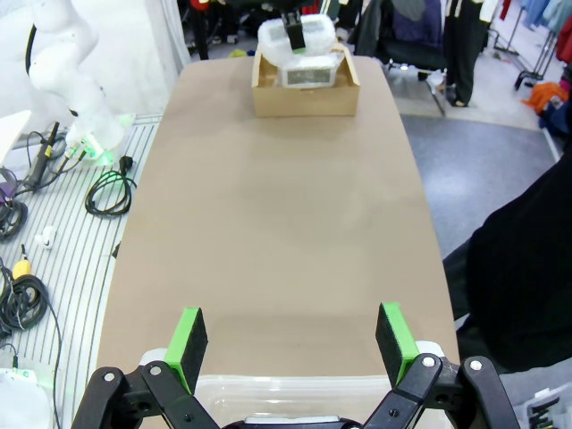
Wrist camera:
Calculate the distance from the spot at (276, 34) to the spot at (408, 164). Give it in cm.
Around 38.5 centimetres, point to point.
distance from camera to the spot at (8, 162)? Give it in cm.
The depth is 103.5 centimetres.
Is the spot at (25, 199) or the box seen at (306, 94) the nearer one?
Pretty sure it's the box seen at (306, 94).
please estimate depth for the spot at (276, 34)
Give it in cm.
It's roughly 57.0 centimetres from the lens.
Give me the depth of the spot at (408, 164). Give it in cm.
It's about 65.9 centimetres away.
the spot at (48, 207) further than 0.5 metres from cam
Yes
